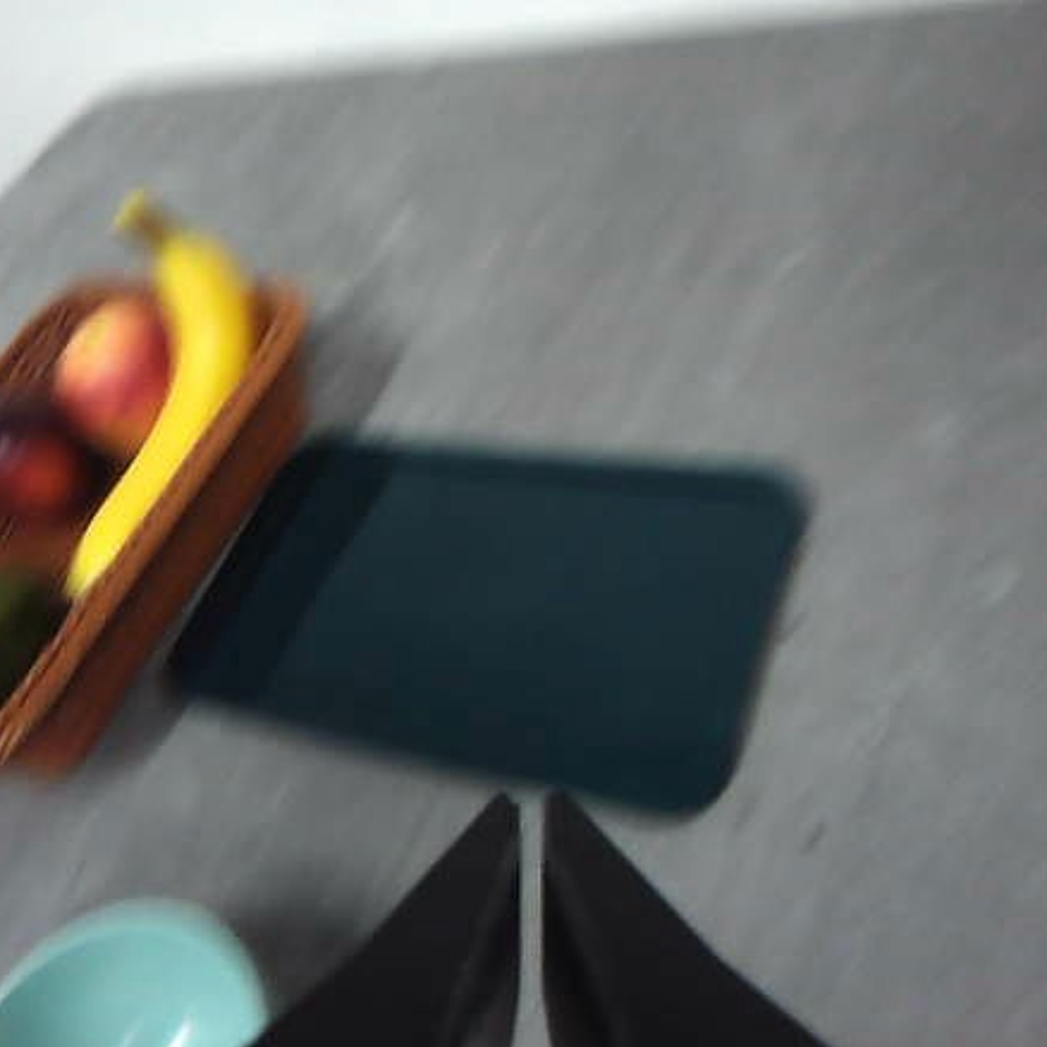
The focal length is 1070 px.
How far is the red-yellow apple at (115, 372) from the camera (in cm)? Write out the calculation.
Actual span ≈ 8.2 cm
Endpoints: (84, 435), (150, 303)
Apparent span = √((150 - 84)² + (435 - 303)²) = 148 px
Distance = focal length × actual span / apparent span = 1070 × 8.2 / 148 = 59.3 cm
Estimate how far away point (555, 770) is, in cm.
40.3
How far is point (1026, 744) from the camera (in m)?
0.357
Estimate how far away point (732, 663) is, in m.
0.404
